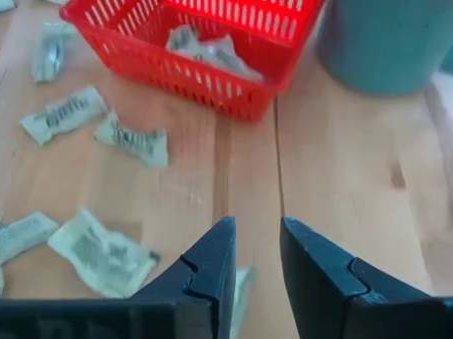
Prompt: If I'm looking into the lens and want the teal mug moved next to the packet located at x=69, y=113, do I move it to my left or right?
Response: right

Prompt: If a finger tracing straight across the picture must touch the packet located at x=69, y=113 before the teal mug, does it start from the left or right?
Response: left

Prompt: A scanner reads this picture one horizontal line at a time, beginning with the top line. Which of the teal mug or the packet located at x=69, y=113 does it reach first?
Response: the teal mug

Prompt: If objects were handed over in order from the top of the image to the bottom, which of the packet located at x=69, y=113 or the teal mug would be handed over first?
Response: the teal mug

